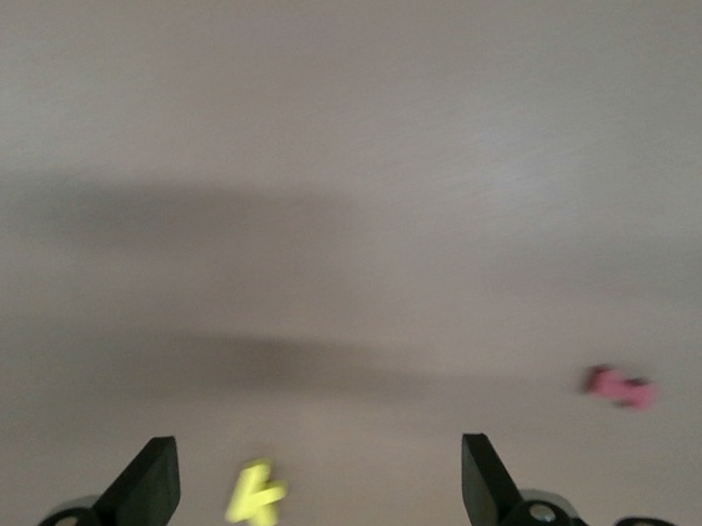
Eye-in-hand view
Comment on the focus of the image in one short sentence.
The image is rather blurry, with the small objects on the surface looking smeared.

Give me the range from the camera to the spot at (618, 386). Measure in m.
0.262 m

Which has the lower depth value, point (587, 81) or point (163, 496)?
Point (163, 496)

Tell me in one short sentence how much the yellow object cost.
I can't tell what the yellow object cost from the photo.

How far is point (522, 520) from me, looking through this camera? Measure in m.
0.101 m

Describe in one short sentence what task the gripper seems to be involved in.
The gripper seems to be moving over a pale surface, perhaps to pick up one of the small colourful pieces.

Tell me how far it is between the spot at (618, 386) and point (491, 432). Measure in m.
0.074 m

